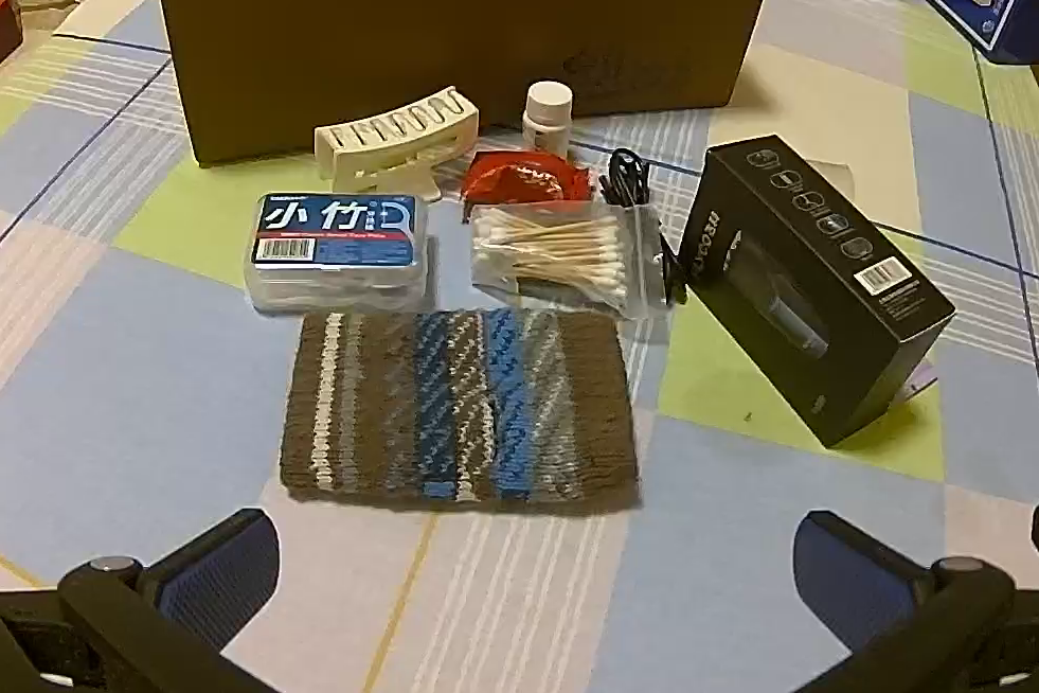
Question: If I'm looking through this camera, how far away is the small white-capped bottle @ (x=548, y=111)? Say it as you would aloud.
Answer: Forty-two centimetres.

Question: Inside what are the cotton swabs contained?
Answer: A clear plastic bag

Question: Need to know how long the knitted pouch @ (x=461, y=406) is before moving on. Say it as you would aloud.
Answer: Fourteen centimetres.

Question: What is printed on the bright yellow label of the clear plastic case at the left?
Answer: The label is blue, not yellow; it bears white characters and a barcode.

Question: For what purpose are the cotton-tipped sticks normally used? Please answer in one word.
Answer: Cleaning

